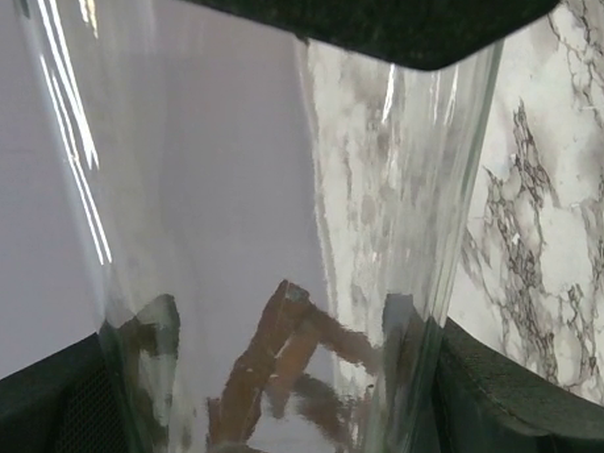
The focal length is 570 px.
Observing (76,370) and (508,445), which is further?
(76,370)

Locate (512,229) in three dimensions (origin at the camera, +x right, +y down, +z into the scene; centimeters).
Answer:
(14.5, 0.2, 39.1)

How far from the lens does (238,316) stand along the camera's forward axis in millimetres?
75

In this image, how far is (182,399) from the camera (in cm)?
7.6

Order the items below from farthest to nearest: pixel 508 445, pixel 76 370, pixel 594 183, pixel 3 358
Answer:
pixel 3 358 > pixel 594 183 > pixel 76 370 > pixel 508 445

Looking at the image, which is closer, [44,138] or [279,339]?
[279,339]

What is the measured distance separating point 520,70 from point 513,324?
0.17 meters

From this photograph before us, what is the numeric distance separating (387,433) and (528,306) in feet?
1.11

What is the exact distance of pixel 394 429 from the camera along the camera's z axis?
8.0 cm

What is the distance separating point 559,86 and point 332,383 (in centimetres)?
32.0

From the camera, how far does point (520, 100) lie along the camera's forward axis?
371mm

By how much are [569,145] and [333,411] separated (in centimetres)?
31.2

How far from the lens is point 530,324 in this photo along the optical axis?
385 millimetres

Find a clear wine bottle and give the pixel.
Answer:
(261, 241)

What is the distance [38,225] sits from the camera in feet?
1.96

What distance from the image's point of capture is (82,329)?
60.5 centimetres

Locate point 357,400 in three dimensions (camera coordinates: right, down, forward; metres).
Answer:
(0.008, 0.024, 0.078)

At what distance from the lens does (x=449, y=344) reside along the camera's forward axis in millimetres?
106
